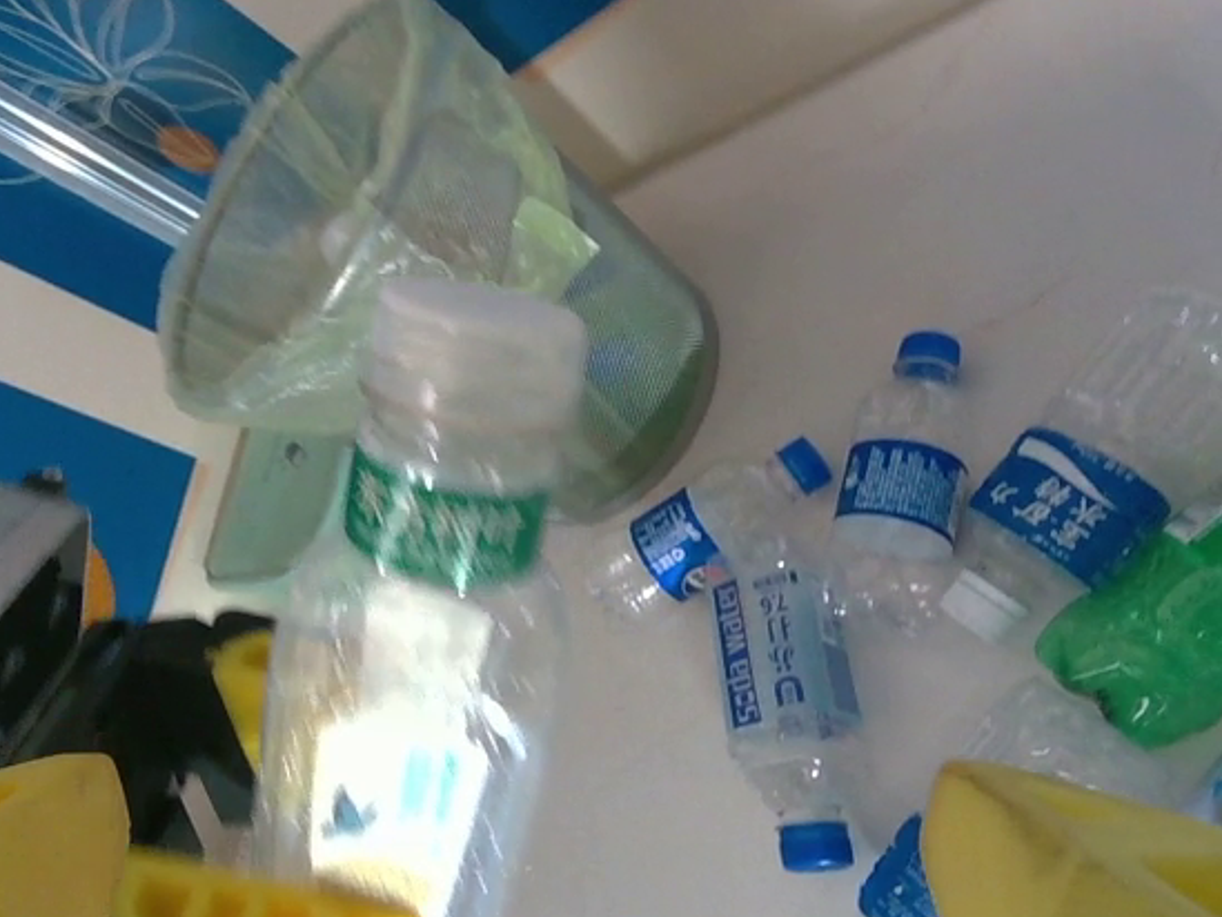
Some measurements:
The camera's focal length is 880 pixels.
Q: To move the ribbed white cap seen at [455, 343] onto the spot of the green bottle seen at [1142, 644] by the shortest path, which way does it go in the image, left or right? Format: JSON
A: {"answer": "right"}
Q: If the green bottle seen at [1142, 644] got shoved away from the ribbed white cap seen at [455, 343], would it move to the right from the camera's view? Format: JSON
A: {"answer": "yes"}
